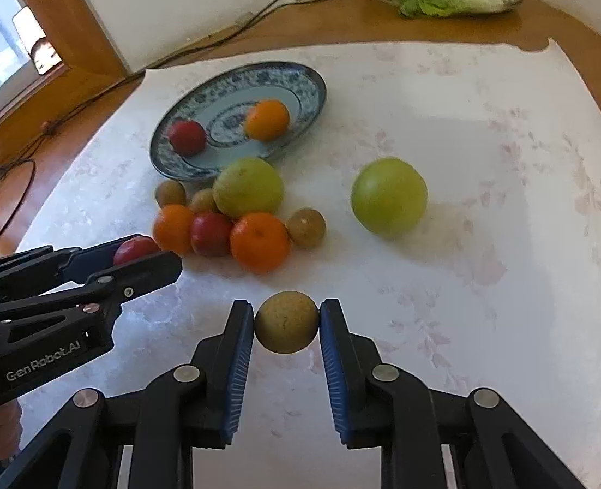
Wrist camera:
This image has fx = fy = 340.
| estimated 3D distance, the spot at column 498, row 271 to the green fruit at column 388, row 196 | 0.079 metres |
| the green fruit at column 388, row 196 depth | 0.177 metres |
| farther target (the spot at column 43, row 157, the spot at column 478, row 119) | The spot at column 43, row 157 |
